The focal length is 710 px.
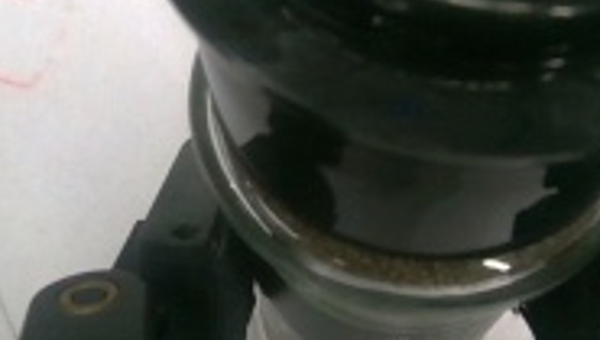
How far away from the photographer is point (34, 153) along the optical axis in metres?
0.153

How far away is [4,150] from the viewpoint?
0.504ft

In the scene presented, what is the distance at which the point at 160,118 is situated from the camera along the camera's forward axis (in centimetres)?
15.7

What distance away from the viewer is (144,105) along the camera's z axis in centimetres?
15.8

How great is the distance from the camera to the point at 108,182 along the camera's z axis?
15.0 centimetres

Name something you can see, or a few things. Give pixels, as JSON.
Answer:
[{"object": "spice jar", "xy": [397, 302]}]

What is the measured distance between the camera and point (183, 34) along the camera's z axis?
0.544ft

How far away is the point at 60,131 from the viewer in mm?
155
